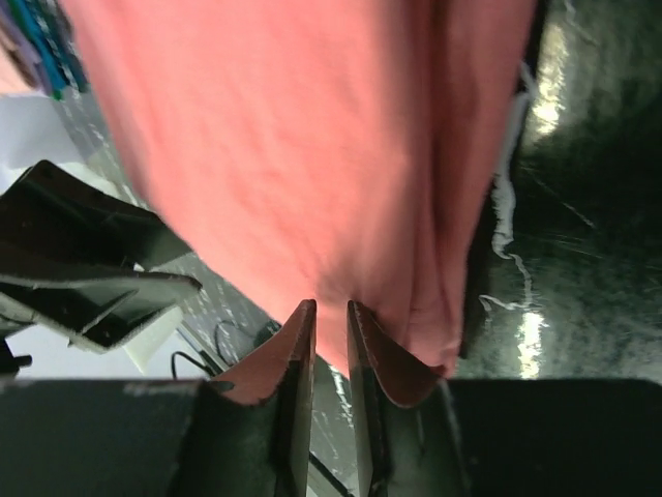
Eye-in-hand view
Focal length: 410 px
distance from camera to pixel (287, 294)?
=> 189 millimeters.
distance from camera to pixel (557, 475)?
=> 29 millimeters.
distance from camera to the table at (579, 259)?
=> 105 millimeters.
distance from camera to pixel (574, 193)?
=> 97 millimeters.
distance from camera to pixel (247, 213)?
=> 177 millimeters.
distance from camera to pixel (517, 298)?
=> 127 millimeters.
